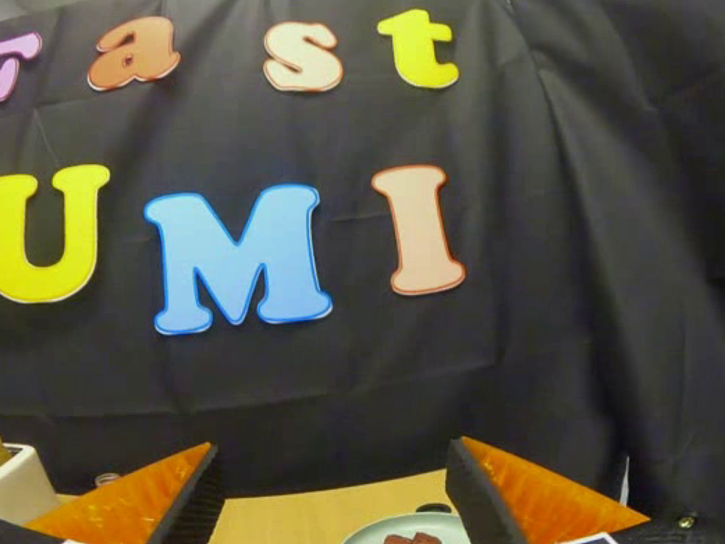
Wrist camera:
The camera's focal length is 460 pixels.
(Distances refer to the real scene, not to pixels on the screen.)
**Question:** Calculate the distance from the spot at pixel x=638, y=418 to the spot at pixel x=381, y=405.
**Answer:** 55.6 cm

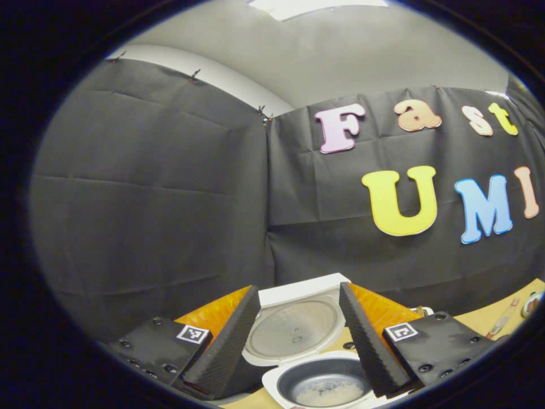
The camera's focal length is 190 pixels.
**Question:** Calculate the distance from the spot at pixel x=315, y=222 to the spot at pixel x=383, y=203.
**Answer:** 33.7 cm

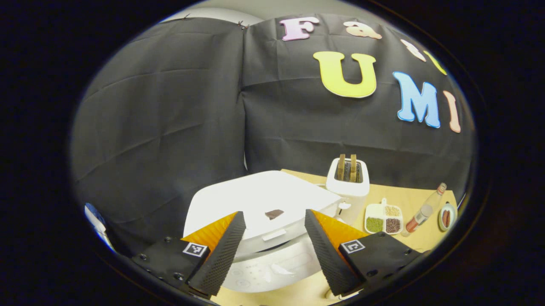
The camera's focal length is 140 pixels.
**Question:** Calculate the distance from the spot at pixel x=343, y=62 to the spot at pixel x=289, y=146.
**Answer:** 65.2 cm

